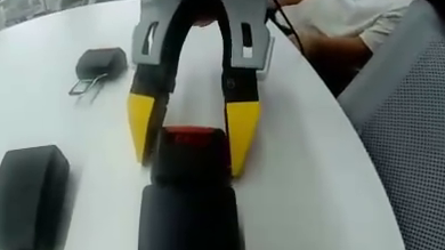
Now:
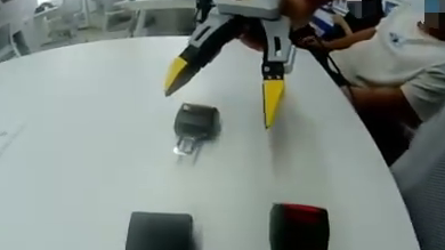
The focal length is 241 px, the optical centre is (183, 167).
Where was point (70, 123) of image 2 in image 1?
out of view
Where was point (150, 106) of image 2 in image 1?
[65, 60]
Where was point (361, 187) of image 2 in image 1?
[294, 111]
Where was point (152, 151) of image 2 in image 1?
[55, 96]
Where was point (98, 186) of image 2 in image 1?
[1, 136]
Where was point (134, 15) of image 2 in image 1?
out of view
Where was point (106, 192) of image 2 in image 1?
[7, 140]
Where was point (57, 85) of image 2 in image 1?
out of view
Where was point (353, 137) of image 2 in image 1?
[288, 66]
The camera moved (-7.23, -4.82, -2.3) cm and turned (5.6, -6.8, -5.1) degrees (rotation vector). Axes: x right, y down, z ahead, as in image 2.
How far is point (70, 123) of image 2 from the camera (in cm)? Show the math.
In image 1: out of view, so can't triangulate
Depth by eye ≈ 33.2 cm
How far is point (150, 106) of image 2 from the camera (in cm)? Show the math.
In image 1: (65, 60)
Lens distortion: too large to triangulate
Depth by eye ≈ 35.0 cm
